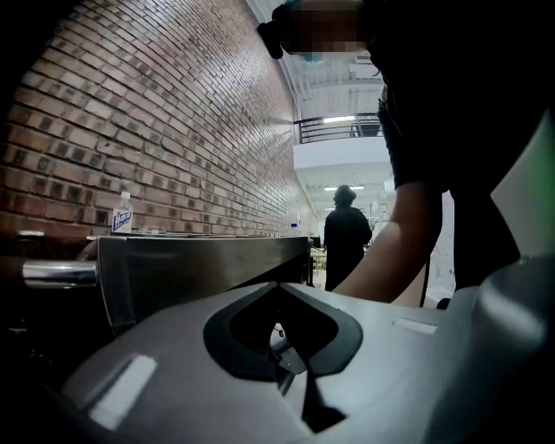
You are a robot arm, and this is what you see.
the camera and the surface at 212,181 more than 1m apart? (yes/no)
No

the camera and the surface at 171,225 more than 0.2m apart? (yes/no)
Yes

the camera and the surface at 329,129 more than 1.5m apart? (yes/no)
Yes

